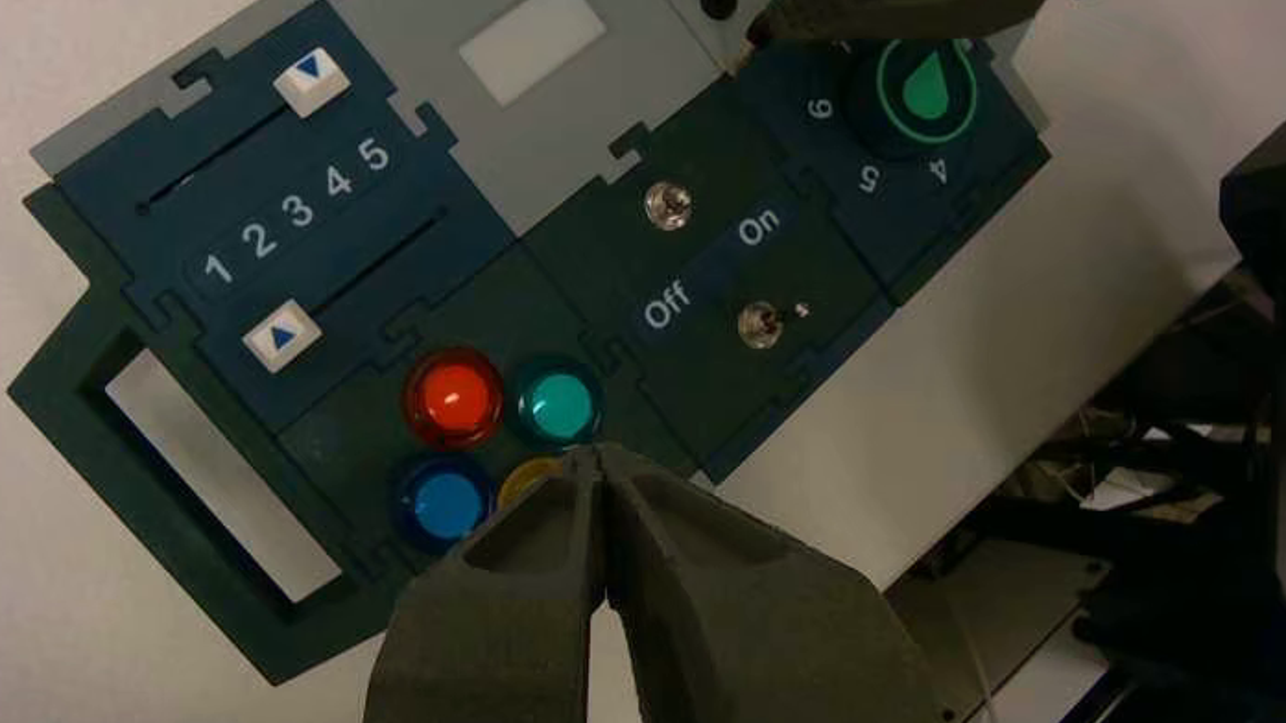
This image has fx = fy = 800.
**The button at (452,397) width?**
1.2 in

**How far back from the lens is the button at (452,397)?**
9.6 in

